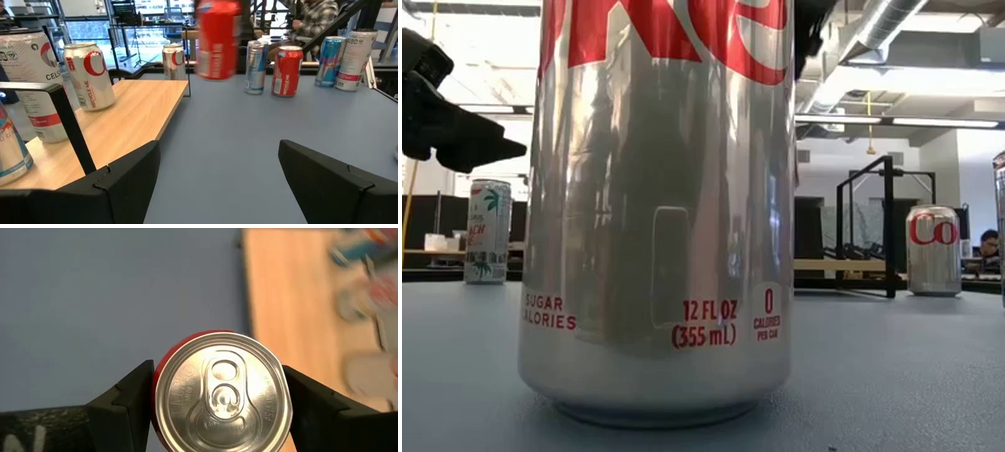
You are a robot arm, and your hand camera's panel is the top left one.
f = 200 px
If the end effector travels 530 mm straight along where it's pointed, does it stop short of the board at x=119, y=125?
=> no
What side-to-side motion aligns the claw with the board at x=119, y=125 in mm?
=> 151 mm to the left
